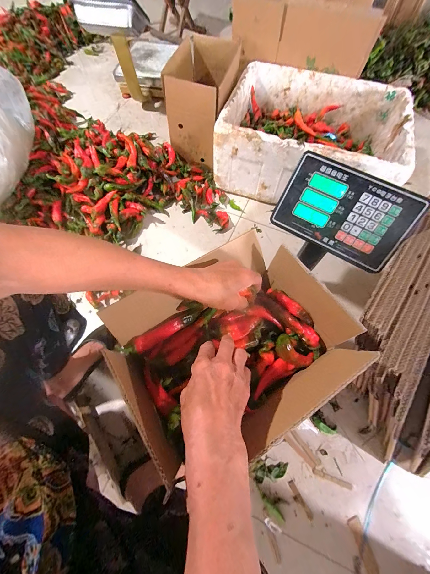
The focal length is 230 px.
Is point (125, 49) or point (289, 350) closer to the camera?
point (289, 350)

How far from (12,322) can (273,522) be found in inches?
24.98

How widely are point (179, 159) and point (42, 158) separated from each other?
470 millimetres

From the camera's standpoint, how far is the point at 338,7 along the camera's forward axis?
2.248ft

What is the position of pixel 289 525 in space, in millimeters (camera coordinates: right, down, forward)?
(163, 516, 498)

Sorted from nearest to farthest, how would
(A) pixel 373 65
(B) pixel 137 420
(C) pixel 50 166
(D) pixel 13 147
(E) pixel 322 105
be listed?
(B) pixel 137 420, (D) pixel 13 147, (C) pixel 50 166, (E) pixel 322 105, (A) pixel 373 65

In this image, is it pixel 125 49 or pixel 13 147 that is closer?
pixel 13 147

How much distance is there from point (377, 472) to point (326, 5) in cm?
128.6

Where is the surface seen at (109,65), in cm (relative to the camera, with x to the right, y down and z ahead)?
(-62.0, -130.2, 134.9)

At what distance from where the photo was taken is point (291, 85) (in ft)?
2.799

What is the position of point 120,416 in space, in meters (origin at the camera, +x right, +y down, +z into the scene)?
(-0.245, 0.334, 0.594)

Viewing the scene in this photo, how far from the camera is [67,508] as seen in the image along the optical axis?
0.290m

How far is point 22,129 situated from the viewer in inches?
30.22

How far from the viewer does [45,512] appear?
0.257 meters

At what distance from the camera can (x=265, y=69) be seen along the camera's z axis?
85.0 centimetres

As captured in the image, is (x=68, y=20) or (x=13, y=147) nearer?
(x=13, y=147)

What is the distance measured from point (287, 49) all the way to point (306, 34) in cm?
6.6

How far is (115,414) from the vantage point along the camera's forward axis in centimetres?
59.6

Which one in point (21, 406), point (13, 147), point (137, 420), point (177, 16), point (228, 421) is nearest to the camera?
point (228, 421)

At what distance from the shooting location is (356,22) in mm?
691

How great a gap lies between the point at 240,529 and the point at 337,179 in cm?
50.8

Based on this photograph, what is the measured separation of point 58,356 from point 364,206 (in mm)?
681

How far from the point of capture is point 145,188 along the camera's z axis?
847 mm
